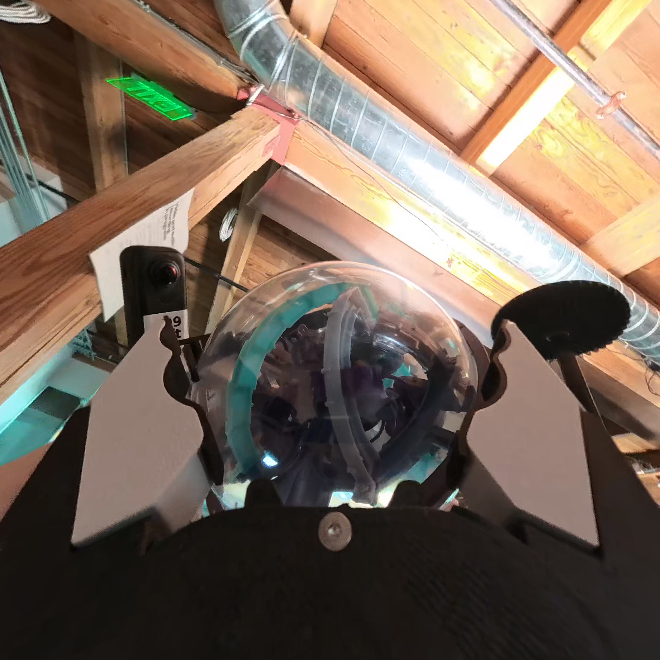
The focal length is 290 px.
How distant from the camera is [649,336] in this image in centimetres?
185.1

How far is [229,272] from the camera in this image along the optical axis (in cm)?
300.1

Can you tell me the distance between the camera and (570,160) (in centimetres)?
191.6

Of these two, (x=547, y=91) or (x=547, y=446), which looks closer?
(x=547, y=446)

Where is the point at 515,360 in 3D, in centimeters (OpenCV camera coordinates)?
(6.1, 1.0, 9.4)

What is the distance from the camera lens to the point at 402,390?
12.1 cm

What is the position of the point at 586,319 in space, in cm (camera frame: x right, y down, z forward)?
(86.3, -3.5, 96.0)

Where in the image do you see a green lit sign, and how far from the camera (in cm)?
[154, 94], 176.7 cm

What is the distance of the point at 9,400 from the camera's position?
386.2 centimetres

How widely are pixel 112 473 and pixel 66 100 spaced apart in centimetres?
365.2

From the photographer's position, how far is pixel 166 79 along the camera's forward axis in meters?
1.62

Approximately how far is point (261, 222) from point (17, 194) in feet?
6.71

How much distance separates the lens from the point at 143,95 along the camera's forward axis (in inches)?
67.21

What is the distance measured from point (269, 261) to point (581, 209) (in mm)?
2725

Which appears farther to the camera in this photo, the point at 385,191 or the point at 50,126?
the point at 50,126

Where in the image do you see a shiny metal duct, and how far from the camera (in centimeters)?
[362,109], 133.6 centimeters

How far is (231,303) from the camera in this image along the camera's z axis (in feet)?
11.91

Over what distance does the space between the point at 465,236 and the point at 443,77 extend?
3.166ft

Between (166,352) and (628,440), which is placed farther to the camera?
(628,440)
